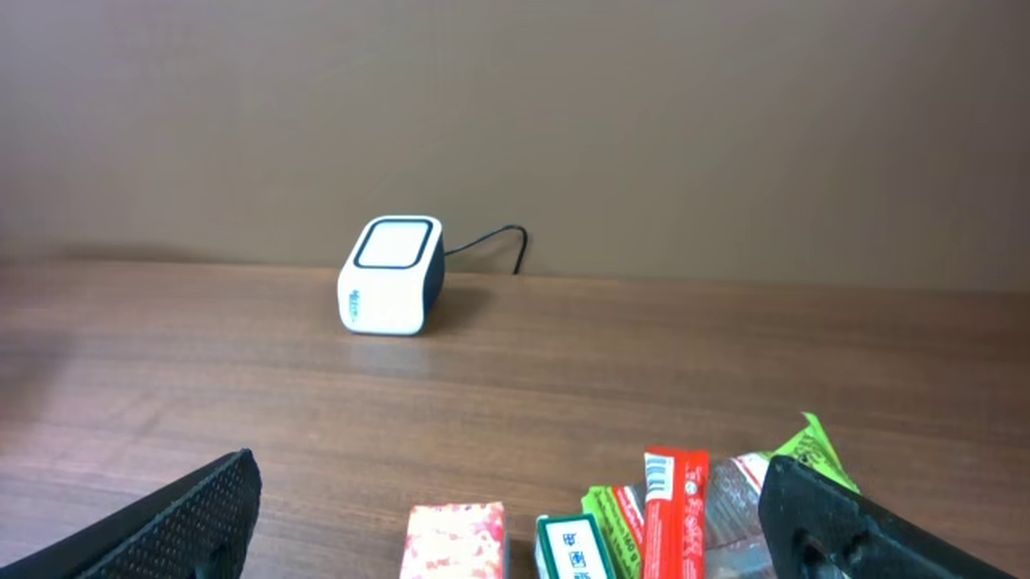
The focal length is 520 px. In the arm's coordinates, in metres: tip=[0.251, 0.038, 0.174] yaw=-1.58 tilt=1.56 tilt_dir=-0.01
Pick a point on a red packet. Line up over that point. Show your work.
Red packet: at (673, 467)
Going straight down, the gripper lands: below the picture
Error right in the picture ≈ 0.081 m
Error up in the picture ≈ 0.137 m
Picture right, in the arm's axes = (cos(yaw), sin(yaw)) = (cos(-1.58), sin(-1.58)) = (-0.009, -1.000)
Picture up, in the arm's axes = (-sin(yaw), cos(yaw)) = (1.000, -0.009)
Move = error right · picture right + error up · picture up = 0.081 · (-0.009, -1.000) + 0.137 · (1.000, -0.009) = (0.136, -0.082) m
New position = tip + move = (0.251, 0.038) + (0.136, -0.082) = (0.387, -0.044) m
Length of the move = √(0.136² + (-0.082)²) = 0.159 m
Lined up before moving (within 0.02 m)? 0.159 ≥ 0.02, so no
